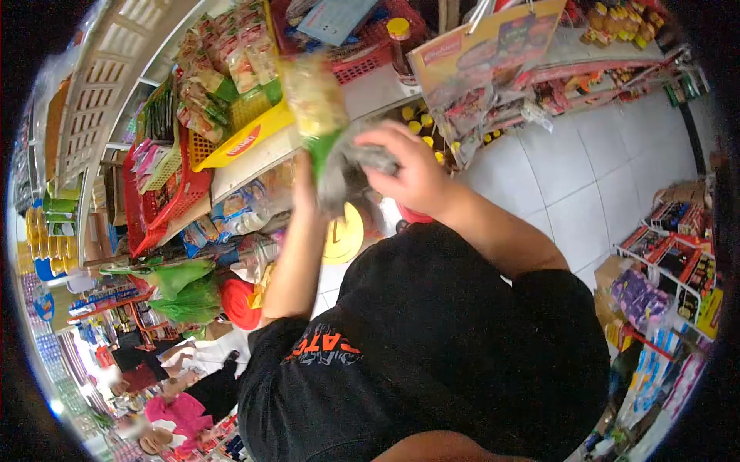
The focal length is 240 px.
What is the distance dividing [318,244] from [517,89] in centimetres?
45.6

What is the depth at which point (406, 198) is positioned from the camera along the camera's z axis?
246 mm

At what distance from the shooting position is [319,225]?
0.33 m

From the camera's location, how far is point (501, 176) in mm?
1253

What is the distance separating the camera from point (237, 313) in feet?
3.98

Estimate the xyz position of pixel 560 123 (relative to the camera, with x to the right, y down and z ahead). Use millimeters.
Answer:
(1218, -621, 1068)

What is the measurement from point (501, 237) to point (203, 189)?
0.63 meters

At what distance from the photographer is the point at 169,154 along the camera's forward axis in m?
0.38

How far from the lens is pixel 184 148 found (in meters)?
0.40

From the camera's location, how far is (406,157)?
0.22 meters

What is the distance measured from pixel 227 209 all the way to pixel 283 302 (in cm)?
67.0

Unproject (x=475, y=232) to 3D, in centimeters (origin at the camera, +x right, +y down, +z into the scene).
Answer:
(12.4, 1.5, 26.4)

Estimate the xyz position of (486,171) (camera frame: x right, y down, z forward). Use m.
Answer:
(0.691, -0.291, 1.283)

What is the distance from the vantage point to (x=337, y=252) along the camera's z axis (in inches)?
42.43

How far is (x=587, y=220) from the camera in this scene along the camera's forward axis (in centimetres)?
118.9

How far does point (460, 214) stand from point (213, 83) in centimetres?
59.3
